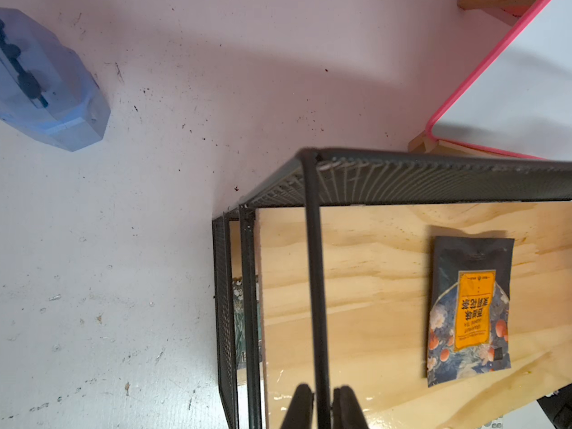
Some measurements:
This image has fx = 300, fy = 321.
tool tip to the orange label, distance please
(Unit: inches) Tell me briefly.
6.1 in in a straight line.

